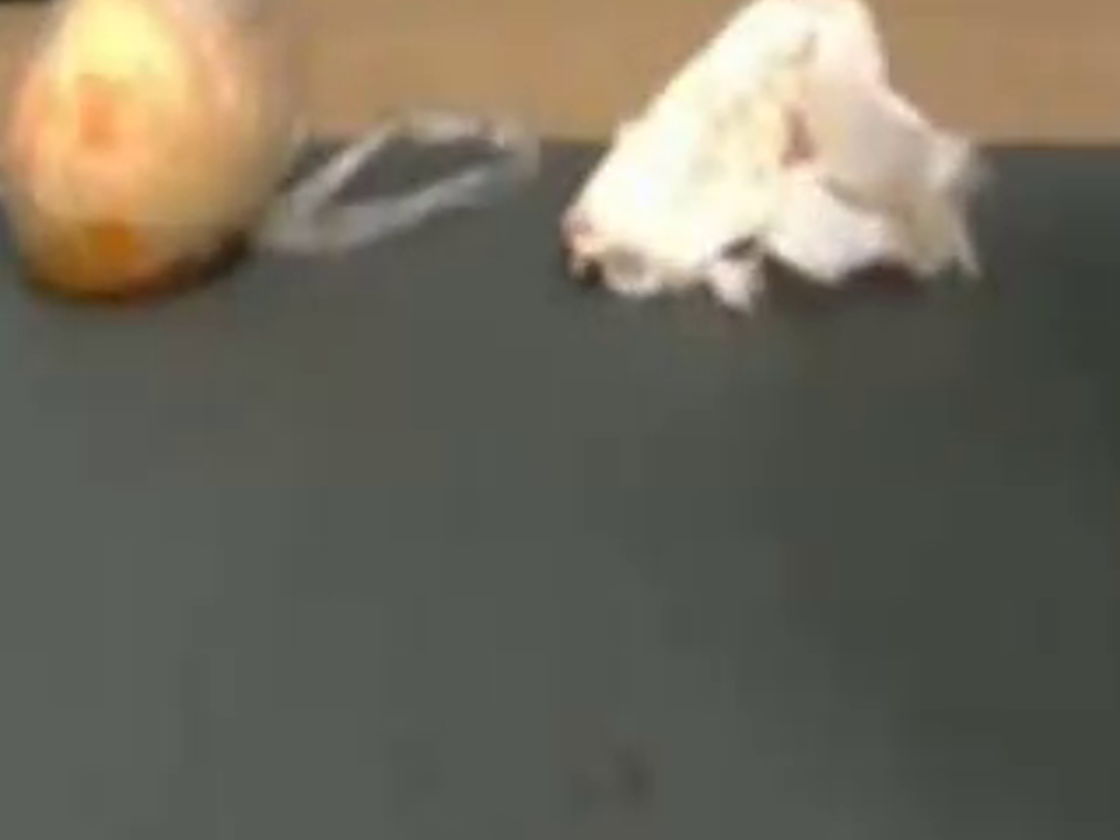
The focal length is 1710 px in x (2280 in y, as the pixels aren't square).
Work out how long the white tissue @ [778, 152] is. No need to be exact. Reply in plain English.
close to 0.08 m
